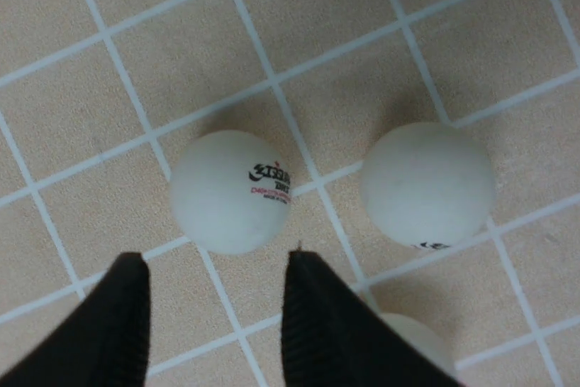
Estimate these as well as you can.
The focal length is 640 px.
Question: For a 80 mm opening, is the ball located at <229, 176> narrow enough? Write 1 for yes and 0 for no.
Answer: 1

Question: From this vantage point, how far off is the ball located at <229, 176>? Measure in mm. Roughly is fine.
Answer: Approx. 194 mm

